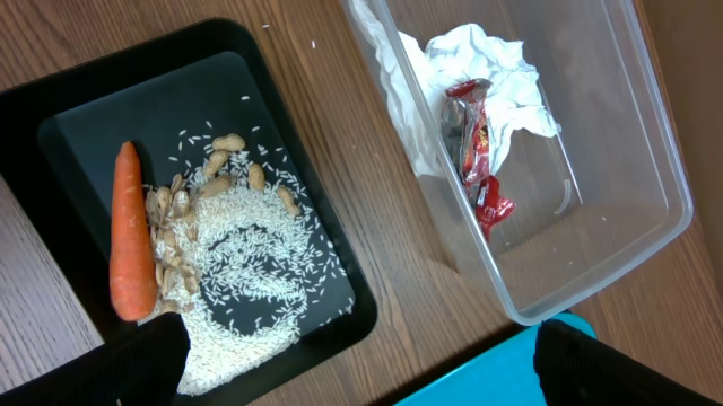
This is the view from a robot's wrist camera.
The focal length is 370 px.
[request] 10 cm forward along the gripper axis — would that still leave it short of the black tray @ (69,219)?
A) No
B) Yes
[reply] B
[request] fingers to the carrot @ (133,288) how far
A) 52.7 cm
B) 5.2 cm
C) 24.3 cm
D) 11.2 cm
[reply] C
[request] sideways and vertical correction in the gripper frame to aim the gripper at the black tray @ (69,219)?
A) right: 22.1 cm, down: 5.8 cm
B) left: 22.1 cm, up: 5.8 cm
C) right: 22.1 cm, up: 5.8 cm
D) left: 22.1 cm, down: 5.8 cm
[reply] D
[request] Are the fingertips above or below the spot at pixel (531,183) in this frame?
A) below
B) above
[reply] A
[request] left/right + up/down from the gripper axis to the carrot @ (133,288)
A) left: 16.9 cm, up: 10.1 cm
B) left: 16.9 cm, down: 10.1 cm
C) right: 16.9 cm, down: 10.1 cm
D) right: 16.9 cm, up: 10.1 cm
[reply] B
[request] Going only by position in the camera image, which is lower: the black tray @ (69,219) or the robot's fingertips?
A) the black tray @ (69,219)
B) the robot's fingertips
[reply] B
